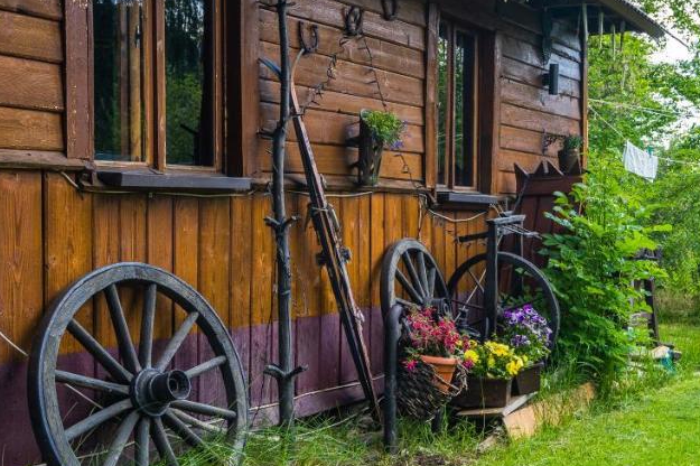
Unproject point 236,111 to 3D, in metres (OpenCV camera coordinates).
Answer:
(-0.52, -0.57, 3.93)

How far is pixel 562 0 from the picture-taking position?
21.8 feet

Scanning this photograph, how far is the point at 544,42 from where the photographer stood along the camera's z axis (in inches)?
268

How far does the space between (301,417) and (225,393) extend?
0.62m

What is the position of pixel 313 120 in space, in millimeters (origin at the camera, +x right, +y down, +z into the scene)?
(-187, -589, 4383)

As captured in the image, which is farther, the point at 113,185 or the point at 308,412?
the point at 308,412

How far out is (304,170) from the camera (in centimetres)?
425

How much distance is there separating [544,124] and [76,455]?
4.88m

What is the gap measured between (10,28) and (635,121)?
35.0ft

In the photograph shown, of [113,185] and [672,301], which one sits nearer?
[113,185]

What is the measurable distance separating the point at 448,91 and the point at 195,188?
9.21ft

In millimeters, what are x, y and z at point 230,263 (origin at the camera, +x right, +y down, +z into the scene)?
(-543, 141, 3895)

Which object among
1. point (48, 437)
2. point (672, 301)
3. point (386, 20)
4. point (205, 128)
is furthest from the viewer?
point (672, 301)

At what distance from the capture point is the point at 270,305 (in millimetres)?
4136

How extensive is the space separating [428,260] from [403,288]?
0.26 meters

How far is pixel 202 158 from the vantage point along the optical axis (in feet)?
12.9

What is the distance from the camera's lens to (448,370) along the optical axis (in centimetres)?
414

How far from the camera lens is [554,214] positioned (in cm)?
629

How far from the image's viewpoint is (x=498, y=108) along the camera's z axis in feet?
20.5

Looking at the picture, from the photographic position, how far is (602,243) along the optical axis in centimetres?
541

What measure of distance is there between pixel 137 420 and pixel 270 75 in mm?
1785

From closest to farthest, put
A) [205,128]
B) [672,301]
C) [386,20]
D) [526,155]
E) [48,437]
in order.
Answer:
1. [48,437]
2. [205,128]
3. [386,20]
4. [526,155]
5. [672,301]

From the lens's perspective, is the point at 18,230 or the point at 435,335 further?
the point at 435,335
